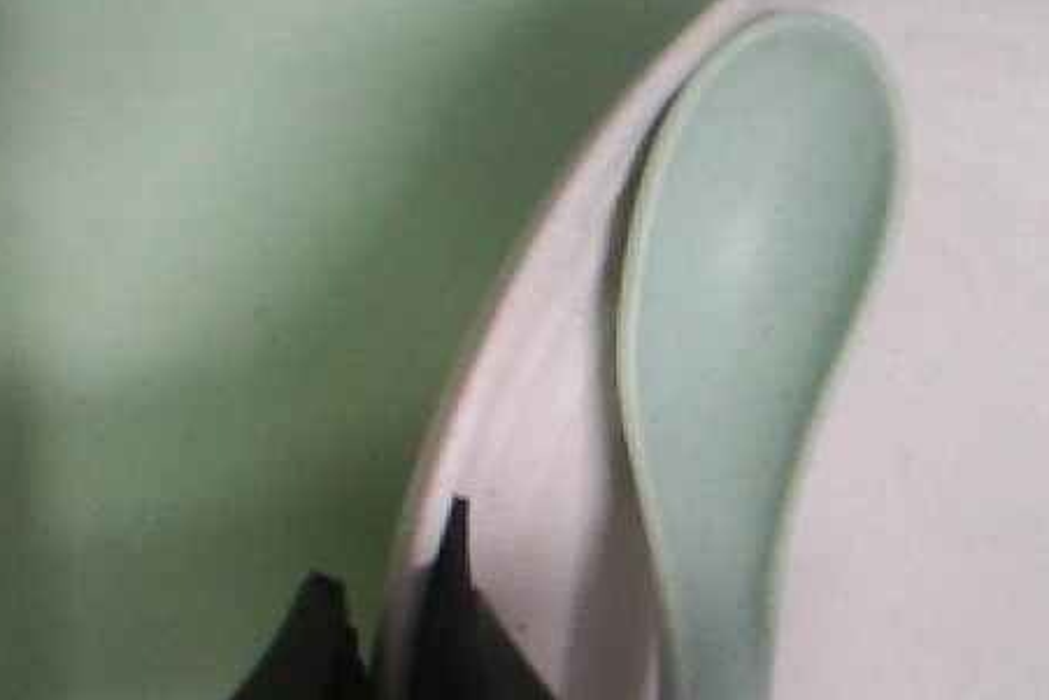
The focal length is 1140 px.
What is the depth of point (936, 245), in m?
0.183
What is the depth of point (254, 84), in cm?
17.4
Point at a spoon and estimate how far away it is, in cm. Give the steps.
Location: (766, 203)
Opposite edges: (660, 679), (806, 15)
Size in the image = √((806 - 660)² + (679 - 15)²) = 680 px
Real size ≈ 9.4 cm
Distance from the camera = focal length · real size / size in the image = 1140 · 9.4 / 680 = 15.8 cm
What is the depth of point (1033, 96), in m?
0.183
